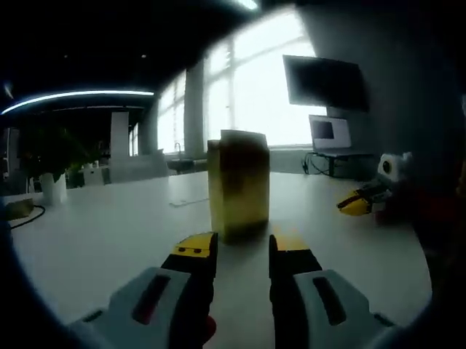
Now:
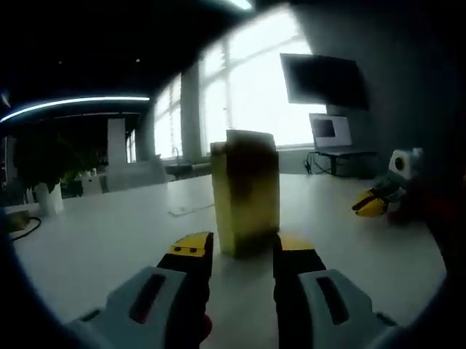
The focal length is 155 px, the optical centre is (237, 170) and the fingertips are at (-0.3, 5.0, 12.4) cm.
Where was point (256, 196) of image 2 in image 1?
[248, 193]
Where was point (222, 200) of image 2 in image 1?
[216, 194]
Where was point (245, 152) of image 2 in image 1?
[237, 151]
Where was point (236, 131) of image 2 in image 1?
[230, 131]
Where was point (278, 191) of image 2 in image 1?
[268, 187]
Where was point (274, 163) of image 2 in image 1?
[265, 162]
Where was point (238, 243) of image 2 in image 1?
[229, 232]
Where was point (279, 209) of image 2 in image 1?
[268, 204]
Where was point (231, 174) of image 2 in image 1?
[224, 171]
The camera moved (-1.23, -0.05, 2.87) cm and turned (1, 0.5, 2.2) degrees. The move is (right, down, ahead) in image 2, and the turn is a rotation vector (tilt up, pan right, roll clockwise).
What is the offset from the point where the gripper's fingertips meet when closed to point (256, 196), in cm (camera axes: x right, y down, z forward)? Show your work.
Same point in image 1: (248, 193)
Lens distortion: small
With the camera's turn undone = (248, 193) rotated by (-1, -0.5, -2.2) degrees = (248, 195)
Disparity in x = 248 − 256 = -8 px, too small to triangulate
Estimated depth ≈ 22.2 cm
Right of the camera ≈ 2.7 cm
Down from the camera ≈ 3.9 cm
From the fingertips = (right, down, depth) − fingertips = (2.7, 3.9, 22.2) − (-0.3, 5.0, 12.4) = (3.0, -1.1, 9.8) cm
Between the fingers? no
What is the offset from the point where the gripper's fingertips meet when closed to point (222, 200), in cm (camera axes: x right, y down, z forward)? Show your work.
Same point in image 1: (216, 194)
Lens distortion: small
With the camera's turn undone = (216, 194) rotated by (-1, -0.5, -2.2) degrees = (216, 198)
Disparity in x = 216 − 222 = -6 px, too small to triangulate
Estimated depth ≈ 20.3 cm
Right of the camera = (x − centre x) × depth / focal length = (222 − 237) × 20.3 / 155 = -2.0 cm
Down from the camera = (y − centre y) × depth / focal length = (200 − 170) × 20.3 / 155 = 3.9 cm
From the fingertips = (right, down, depth) − fingertips = (-2.0, 3.9, 20.3) − (-0.3, 5.0, 12.4) = (-1.7, -1.1, 7.9) cm
Between the fingers? no
